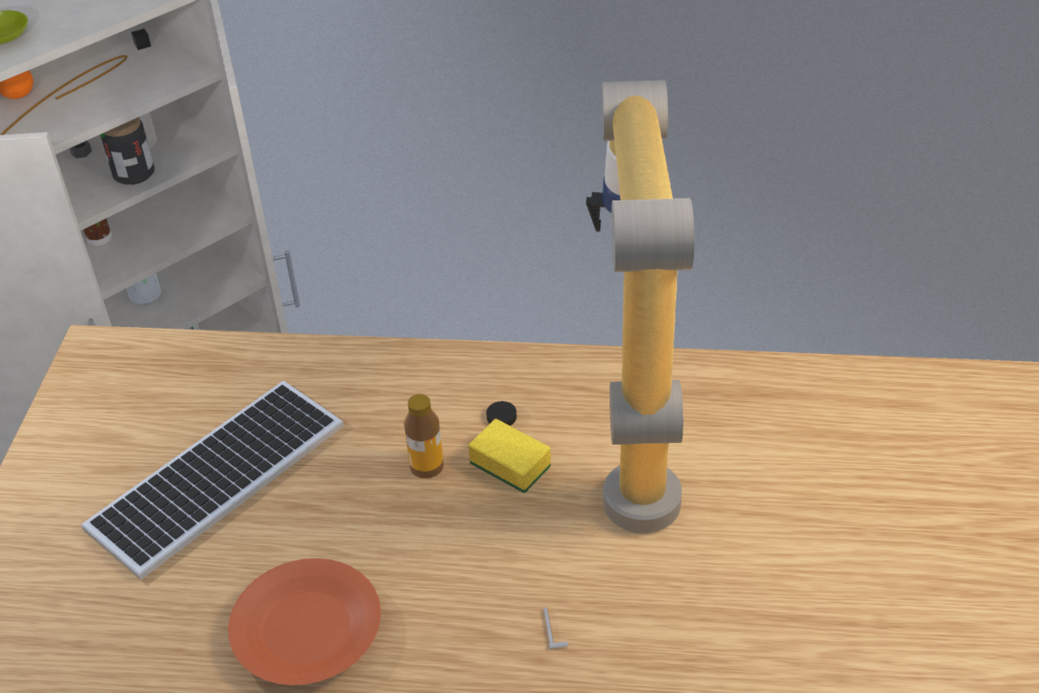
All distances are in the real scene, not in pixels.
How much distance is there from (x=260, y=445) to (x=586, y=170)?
2033 millimetres

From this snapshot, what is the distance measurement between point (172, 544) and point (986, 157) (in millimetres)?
2727

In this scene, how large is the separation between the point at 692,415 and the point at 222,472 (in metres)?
0.666

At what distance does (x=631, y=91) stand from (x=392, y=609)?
753mm

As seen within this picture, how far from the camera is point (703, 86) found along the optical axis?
4035mm

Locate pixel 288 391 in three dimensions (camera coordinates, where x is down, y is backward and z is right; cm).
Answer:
(6.6, -197.6, -33.8)

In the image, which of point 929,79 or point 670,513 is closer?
point 670,513

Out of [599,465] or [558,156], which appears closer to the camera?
[599,465]

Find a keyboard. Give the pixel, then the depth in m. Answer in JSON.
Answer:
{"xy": [210, 479], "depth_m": 1.853}

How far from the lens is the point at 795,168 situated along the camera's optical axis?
3718 millimetres

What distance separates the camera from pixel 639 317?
1.555 m

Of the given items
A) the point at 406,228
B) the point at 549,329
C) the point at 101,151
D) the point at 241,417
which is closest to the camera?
the point at 241,417

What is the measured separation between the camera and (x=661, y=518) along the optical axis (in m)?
1.760

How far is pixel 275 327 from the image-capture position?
3.242m

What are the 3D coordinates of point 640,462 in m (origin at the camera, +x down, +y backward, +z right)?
(0.147, -1.712, 0.154)

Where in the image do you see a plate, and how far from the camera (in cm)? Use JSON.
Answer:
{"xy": [304, 621], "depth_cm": 169.0}

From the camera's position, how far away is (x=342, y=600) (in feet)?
5.613

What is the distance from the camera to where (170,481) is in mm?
1852

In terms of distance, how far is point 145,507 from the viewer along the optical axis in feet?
5.982
